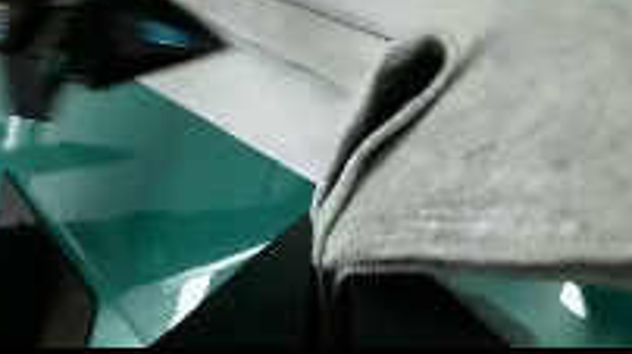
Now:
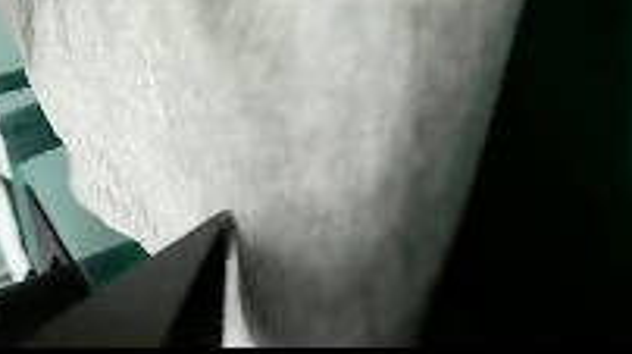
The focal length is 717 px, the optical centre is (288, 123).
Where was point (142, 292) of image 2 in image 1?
on the gripper
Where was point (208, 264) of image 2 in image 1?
on the gripper
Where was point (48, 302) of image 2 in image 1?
[33, 251]
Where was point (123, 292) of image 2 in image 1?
on the gripper
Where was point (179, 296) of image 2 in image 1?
on the gripper
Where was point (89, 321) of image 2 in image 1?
on the gripper
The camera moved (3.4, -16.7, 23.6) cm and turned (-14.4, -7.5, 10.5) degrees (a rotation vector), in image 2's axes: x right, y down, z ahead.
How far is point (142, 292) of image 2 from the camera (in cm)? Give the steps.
Match in image 1: it moves with the camera, so can't triangulate
Depth ≈ 12.0 cm
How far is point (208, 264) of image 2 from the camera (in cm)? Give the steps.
Match in image 1: it moves with the camera, so can't triangulate
Depth ≈ 13.9 cm
